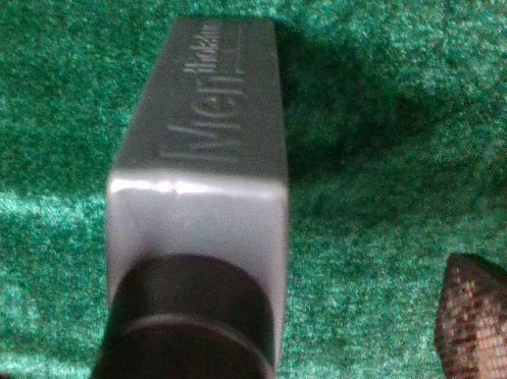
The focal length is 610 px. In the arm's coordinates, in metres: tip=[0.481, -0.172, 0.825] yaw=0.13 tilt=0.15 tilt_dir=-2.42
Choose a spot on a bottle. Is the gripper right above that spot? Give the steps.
Bottle: pixel (206, 115)
Spot straight below the gripper: (228, 103)
Offset right in the image ≈ -0.001 m
Offset up in the image ≈ 0.029 m
Image right, in the arm's axes = (cos(yaw), sin(yaw)) = (cos(0.13), sin(0.13)) = (0.992, 0.130)
Image up, in the arm's axes = (-sin(yaw), cos(yaw)) = (-0.130, 0.992)
Move = offset right × image right + offset up × image up = -0.001 × (0.992, 0.130) + 0.029 × (-0.130, 0.992) = (-0.005, 0.029) m
Goal = tip + move = (0.481, -0.172) + (-0.005, 0.029) = (0.476, -0.143) m
Distance to move = √((-0.005)² + 0.029²) = 0.029 m
Lined up (within 0.02 m)? 0.029 ≥ 0.02, so no
